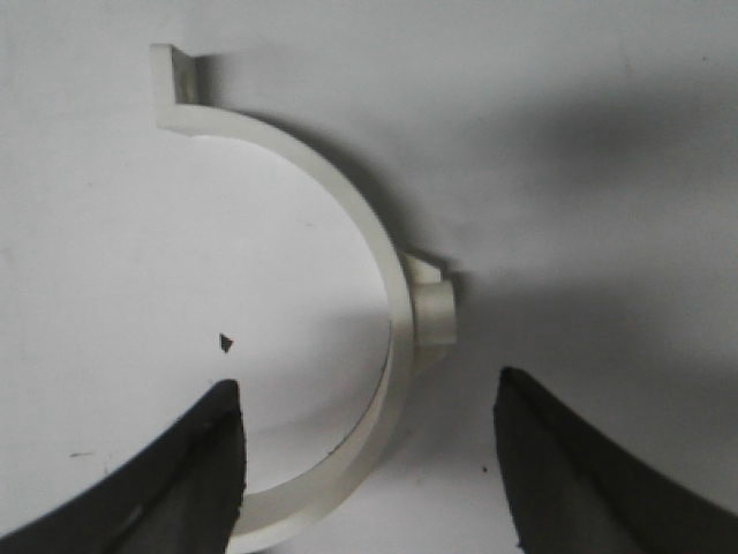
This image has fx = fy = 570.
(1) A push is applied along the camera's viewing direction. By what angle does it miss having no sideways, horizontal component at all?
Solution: about 8°
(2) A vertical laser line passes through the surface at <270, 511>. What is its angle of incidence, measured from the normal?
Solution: about 82°
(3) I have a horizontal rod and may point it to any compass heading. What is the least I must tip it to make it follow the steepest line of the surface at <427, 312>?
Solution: about 6°
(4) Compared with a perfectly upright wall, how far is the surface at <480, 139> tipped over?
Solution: about 90°
